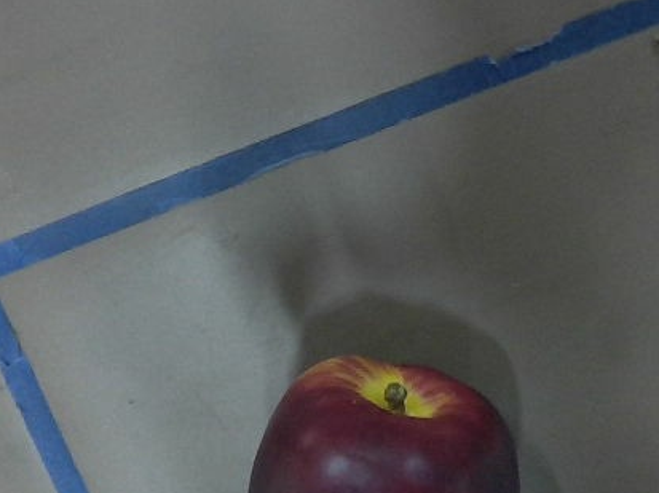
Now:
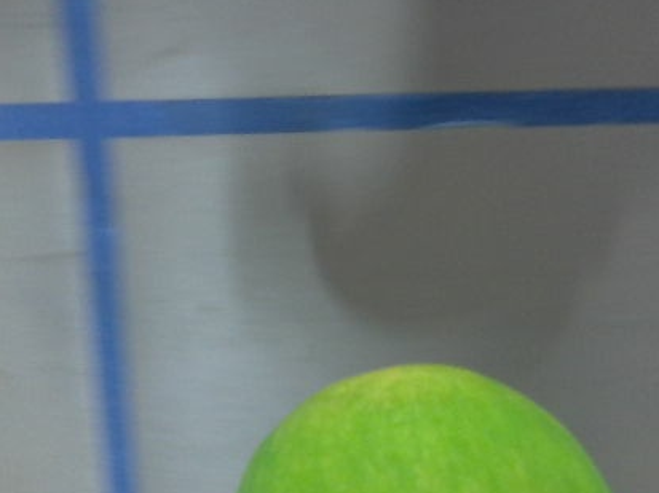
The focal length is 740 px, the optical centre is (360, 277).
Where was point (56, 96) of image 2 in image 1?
out of view
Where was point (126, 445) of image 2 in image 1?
out of view
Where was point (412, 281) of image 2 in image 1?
[294, 319]
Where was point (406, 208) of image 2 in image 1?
[260, 254]
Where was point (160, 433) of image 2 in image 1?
out of view
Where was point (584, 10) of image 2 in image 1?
[340, 27]
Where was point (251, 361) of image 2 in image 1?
[181, 440]
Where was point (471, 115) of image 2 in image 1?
[282, 153]
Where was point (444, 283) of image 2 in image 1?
[323, 311]
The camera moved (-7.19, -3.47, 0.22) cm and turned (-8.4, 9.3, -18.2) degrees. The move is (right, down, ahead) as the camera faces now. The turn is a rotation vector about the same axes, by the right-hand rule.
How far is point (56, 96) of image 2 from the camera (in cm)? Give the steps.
Match in image 1: out of view, so can't triangulate
Depth by eye ≈ 20.2 cm
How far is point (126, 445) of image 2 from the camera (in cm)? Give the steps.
Match in image 1: out of view, so can't triangulate
Depth by eye ≈ 24.2 cm
